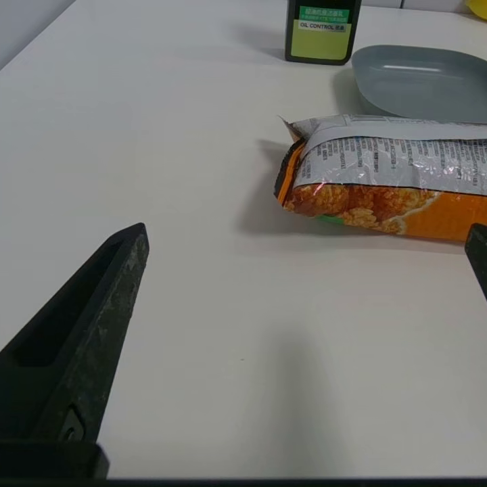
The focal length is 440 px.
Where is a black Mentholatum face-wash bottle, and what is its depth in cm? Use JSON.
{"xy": [320, 19], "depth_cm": 38.3}
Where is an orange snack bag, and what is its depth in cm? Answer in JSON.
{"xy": [416, 178], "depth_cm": 22.6}
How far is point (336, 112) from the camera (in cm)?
35.4
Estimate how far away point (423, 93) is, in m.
0.37
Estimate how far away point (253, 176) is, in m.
0.29
